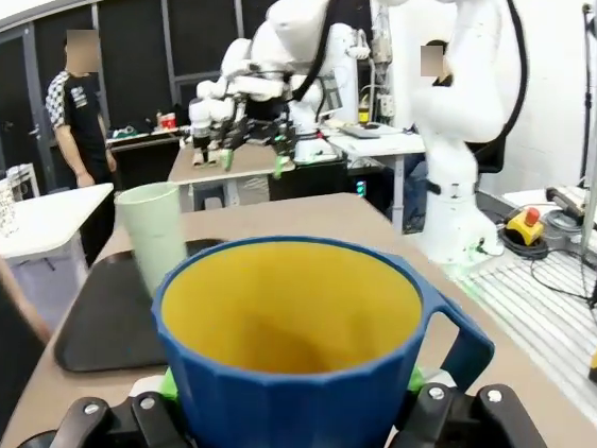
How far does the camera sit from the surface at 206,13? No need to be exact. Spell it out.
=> four hundred three centimetres
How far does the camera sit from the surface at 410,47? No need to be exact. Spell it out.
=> three hundred ninety-six centimetres
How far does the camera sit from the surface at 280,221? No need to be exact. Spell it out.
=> eighty centimetres
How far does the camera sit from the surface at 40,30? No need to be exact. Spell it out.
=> three hundred fifty-four centimetres
